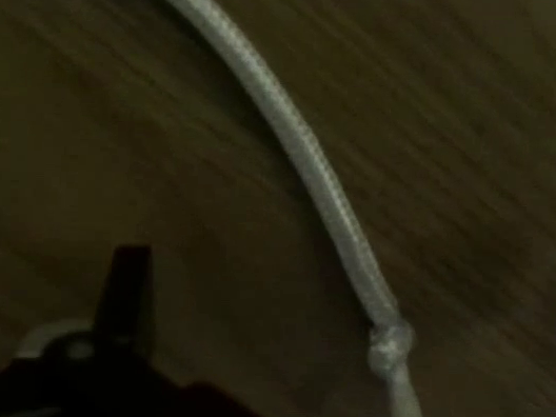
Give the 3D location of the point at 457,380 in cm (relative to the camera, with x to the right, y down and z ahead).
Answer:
(4.2, 4.1, 19.1)

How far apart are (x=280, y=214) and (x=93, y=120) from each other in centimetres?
4.5

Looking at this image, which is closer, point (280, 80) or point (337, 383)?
point (280, 80)

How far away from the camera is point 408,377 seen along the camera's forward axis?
18.7cm

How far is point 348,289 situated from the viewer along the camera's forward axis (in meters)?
0.178

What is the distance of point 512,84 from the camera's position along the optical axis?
16.3 centimetres

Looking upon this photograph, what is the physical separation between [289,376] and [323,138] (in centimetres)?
5.9

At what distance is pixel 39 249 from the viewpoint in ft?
0.546

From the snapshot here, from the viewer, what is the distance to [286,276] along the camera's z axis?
0.175 m

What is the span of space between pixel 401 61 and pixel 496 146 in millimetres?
28

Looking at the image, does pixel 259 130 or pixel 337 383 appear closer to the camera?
pixel 259 130

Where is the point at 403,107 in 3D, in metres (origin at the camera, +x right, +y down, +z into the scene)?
(0.026, -0.021, 0.163)

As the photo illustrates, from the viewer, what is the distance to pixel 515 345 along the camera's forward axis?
18.8cm

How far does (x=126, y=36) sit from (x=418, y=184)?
7.0cm

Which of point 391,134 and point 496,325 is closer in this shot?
point 391,134

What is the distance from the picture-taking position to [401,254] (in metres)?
0.176

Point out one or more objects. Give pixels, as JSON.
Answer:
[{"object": "white rope", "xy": [219, 20]}]

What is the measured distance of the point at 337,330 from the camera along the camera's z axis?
182 mm
